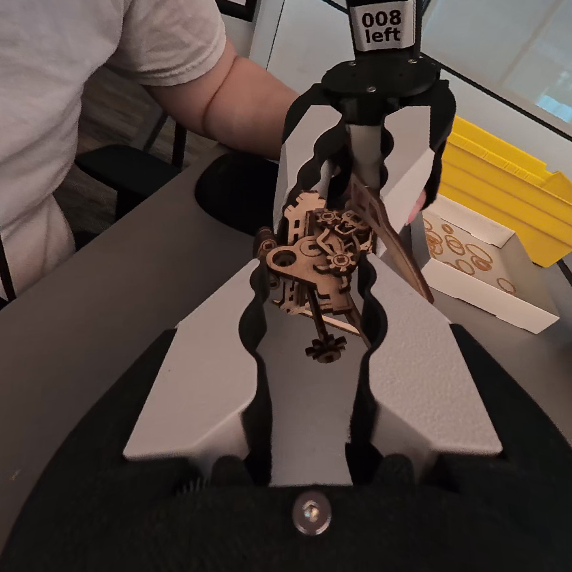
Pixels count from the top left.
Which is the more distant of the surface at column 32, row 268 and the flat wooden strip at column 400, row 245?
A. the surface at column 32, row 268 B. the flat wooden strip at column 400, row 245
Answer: A
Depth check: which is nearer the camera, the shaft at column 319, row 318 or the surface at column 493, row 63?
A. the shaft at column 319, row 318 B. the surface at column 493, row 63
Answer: A
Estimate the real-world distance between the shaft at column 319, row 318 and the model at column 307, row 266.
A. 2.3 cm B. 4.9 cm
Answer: A
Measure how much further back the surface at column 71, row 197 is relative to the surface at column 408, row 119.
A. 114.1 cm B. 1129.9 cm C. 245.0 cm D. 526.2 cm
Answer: A
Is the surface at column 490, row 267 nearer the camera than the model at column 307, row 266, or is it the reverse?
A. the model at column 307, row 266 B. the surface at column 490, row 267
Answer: A
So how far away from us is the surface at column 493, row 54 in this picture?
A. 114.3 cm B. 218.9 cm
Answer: B
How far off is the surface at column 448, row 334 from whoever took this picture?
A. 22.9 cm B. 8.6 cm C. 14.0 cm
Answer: B
